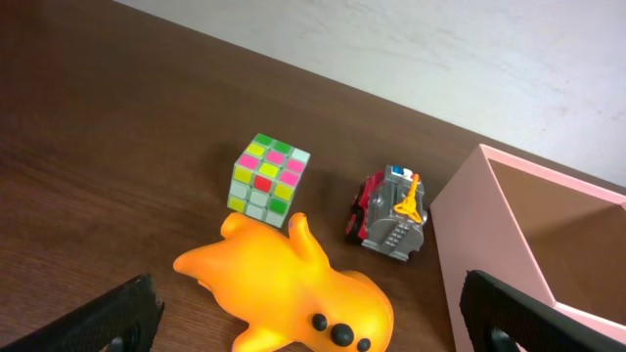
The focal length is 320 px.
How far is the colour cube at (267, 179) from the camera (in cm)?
27.2
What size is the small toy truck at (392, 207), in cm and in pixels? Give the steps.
Actual size: about 8.3 cm
Opposite edges: (376, 251), (407, 169)
Size in pixels = sqrt((407 - 376)^2 + (251 - 169)^2) = 88 px
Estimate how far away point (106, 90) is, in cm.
37.5
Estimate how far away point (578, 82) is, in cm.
54.2
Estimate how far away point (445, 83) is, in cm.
57.6
